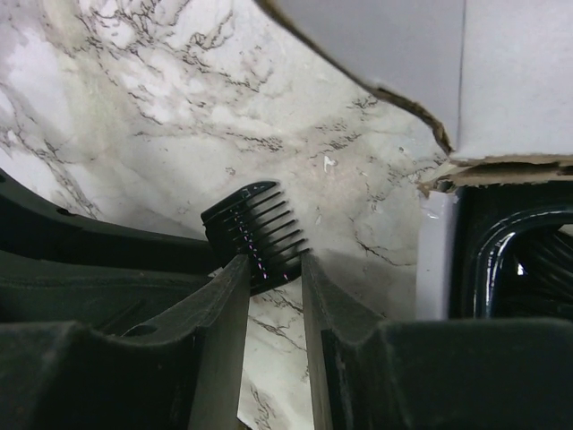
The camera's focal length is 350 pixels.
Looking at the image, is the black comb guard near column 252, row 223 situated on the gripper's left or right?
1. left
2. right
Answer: 1.
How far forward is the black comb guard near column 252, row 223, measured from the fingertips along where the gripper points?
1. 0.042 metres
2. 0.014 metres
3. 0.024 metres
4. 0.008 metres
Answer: 3.
